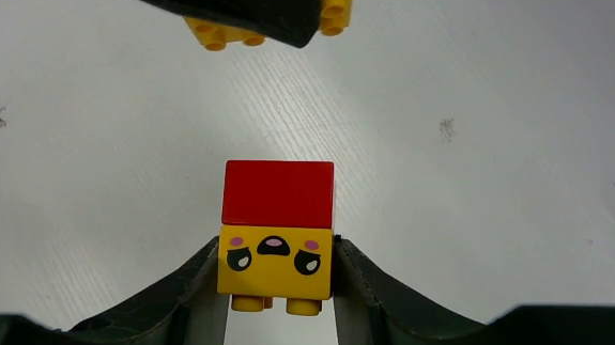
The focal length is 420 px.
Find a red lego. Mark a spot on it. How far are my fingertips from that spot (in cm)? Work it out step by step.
Where the fingertips would meet: at (279, 246), depth ≈ 14.9 cm
Red lego: at (267, 193), depth ≈ 11.9 cm
Ahead = object depth - fingertip depth = 11.9 - 14.9 = -3.0 cm
Right of the fingertips ≈ -0.3 cm
Down from the fingertips ≈ -1.9 cm
Total distance = √(ahead² + right² + down²) = √((-3.0)² + (-0.3)² + (-1.9)²) = 3.6 cm
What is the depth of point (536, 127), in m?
0.34
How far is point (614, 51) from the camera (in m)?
0.35
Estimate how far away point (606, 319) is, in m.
0.03
